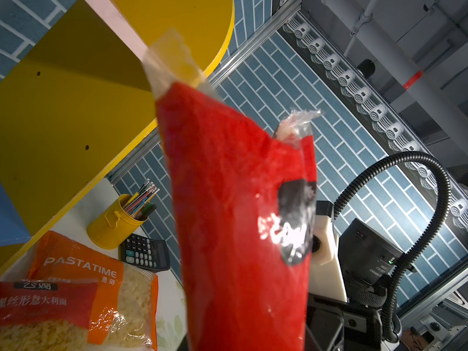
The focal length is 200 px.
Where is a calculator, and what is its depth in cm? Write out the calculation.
Location: (143, 252)
Edge pixels: (119, 247), (169, 258)
Size in pixels = sqrt((169 - 119)^2 + (258 - 247)^2) = 51 px
Actual size ≈ 15.2 cm
Distance = focal length * actual size / size in pixels = 200 * 15.2 / 51 = 59.6 cm
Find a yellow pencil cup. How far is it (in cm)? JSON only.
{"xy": [114, 225], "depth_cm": 49.7}
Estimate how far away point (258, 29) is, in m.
0.72
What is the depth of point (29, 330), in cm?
26.0
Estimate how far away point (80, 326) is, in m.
0.31
